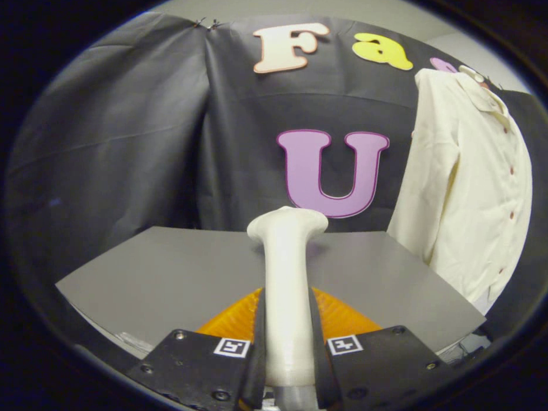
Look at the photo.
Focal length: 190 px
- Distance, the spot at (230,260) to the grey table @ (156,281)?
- 11.1 cm.
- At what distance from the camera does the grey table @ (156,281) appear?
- 19.0 cm.
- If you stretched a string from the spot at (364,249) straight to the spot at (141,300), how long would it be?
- 31.7 cm.
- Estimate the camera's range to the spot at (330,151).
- 52.6 cm.
